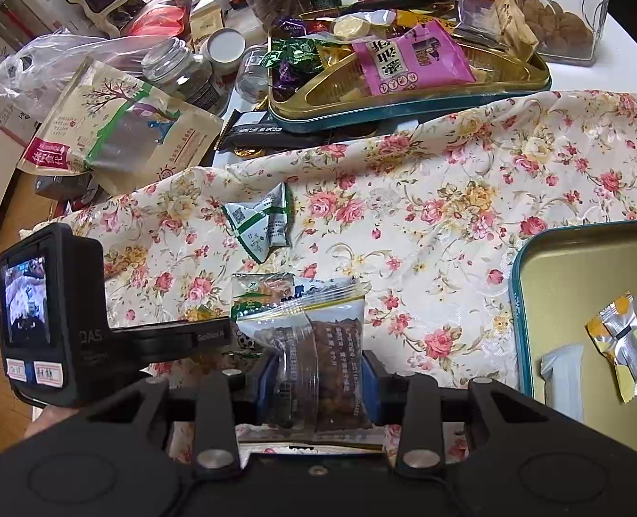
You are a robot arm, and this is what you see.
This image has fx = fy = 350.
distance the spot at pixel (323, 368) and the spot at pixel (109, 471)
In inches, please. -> About 4 in
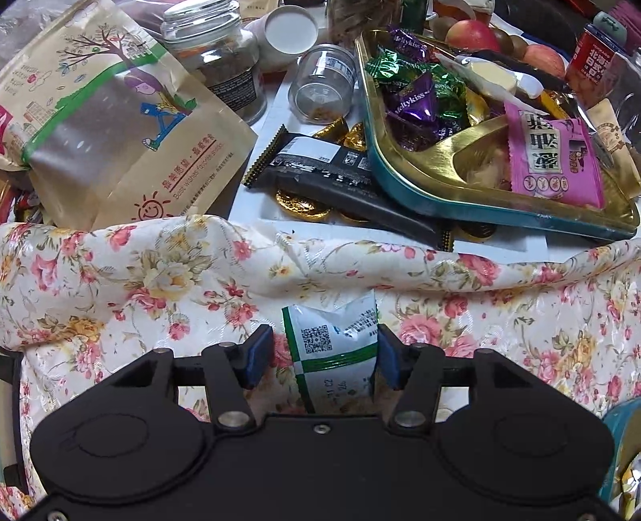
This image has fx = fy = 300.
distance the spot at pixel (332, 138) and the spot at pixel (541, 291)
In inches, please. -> About 8 in
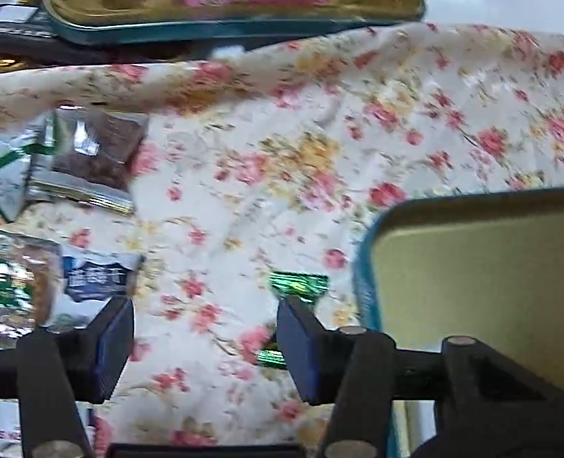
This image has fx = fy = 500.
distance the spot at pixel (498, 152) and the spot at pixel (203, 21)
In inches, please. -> About 9 in
